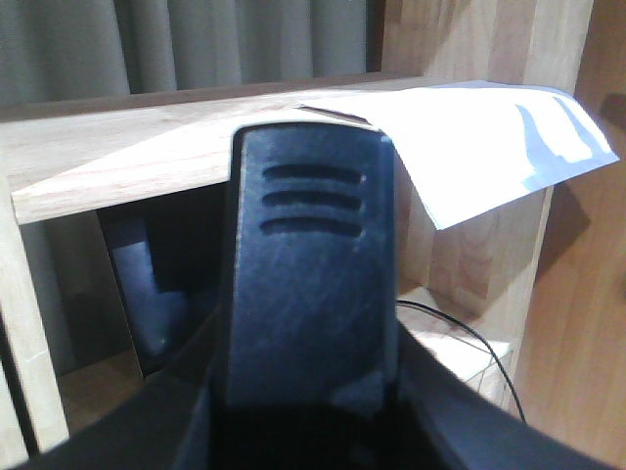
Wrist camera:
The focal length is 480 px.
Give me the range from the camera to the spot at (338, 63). Looking through the camera, the spot at (338, 63) is about 74.2cm away.
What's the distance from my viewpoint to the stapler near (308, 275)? The picture puts the stapler near (308, 275) at a depth of 8.4cm.
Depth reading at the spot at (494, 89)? From where the picture was taken, the spot at (494, 89) is about 52.5cm away.
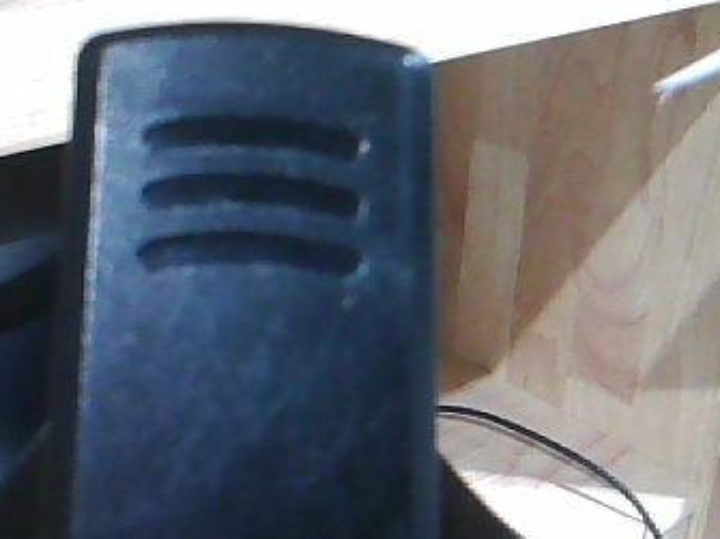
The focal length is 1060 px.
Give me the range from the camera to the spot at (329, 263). Looking through the camera, the spot at (329, 263) is about 8.9cm away.
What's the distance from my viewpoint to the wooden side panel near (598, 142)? The picture puts the wooden side panel near (598, 142) at a depth of 70.4cm.
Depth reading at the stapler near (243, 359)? From where the picture was taken, the stapler near (243, 359) is about 8.5cm away.
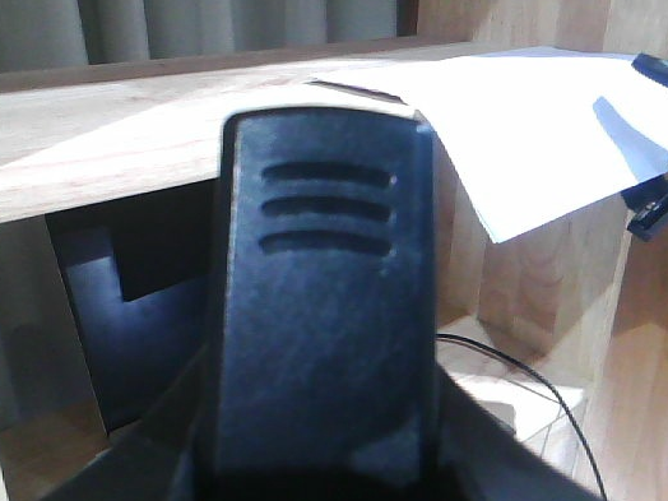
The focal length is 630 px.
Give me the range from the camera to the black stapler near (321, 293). Looking through the camera, the black stapler near (321, 293) is about 8.7cm away.
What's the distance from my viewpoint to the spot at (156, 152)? The picture puts the spot at (156, 152) at a depth of 30.4cm.
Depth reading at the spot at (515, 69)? From where the picture was taken, the spot at (515, 69) is about 47.9cm away.
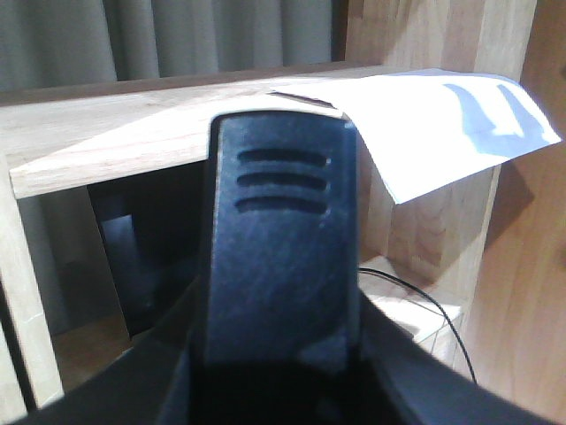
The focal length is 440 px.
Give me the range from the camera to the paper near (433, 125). Looking through the camera, the paper near (433, 125) is about 42.8cm away.
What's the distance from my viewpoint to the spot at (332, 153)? The picture puts the spot at (332, 153) at a depth of 9.2cm.
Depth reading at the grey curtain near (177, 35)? From where the picture was taken, the grey curtain near (177, 35) is about 63.7cm away.
